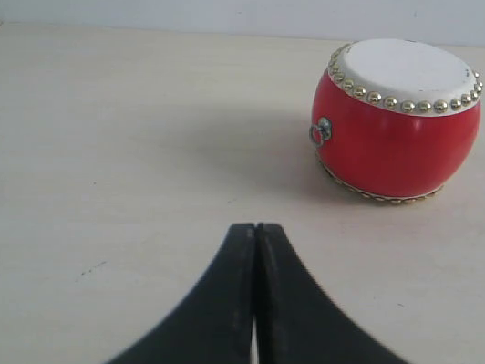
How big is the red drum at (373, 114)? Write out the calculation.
Real size: about 13.3 cm
Endpoints: (313, 99), (474, 140)
Size in the image = sqrt((474 - 313)^2 + (140 - 99)^2) = 166 px
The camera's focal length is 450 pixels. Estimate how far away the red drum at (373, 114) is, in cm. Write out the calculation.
Depth = focal length * real size / size in the image = 450 * 13.3 / 166 = 36.1 cm
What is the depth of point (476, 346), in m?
0.289
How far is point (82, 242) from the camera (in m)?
0.343
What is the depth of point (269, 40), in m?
0.678
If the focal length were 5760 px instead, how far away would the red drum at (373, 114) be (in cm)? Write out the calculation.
Depth = focal length * real size / size in the image = 5760 * 13.3 / 166 = 461.5 cm
